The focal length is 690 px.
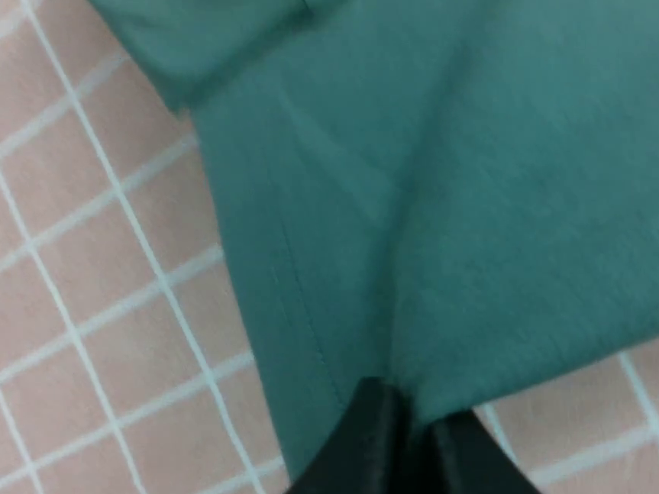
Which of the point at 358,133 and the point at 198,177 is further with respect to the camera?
the point at 198,177

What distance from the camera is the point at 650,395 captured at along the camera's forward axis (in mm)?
217

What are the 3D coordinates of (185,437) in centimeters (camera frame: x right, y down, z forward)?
(-5.7, 7.5, 27.9)

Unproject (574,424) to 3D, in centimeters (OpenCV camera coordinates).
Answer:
(8.2, 6.0, 22.6)

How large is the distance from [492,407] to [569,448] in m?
0.03

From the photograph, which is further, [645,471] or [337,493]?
[645,471]

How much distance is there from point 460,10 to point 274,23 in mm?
51

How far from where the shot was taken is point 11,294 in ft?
0.99

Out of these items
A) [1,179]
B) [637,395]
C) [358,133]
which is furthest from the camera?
[1,179]

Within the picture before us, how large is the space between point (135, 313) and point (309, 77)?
0.14 metres

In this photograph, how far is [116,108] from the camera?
27.6 cm

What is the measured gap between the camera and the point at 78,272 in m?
0.29

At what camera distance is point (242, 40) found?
19.3cm

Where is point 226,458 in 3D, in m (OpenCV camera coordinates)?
(-0.040, 0.083, 0.273)

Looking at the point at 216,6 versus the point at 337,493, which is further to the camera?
the point at 216,6

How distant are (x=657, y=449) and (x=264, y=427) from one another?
0.14 meters

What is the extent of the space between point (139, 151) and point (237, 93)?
9.0 cm

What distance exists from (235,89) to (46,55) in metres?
0.12

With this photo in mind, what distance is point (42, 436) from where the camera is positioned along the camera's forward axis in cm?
30.3

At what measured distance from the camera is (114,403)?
11.39 inches

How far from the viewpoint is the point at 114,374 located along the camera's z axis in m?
0.29

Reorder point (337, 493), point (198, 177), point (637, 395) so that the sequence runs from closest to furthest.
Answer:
point (337, 493) < point (637, 395) < point (198, 177)

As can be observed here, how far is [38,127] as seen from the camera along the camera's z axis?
290 mm
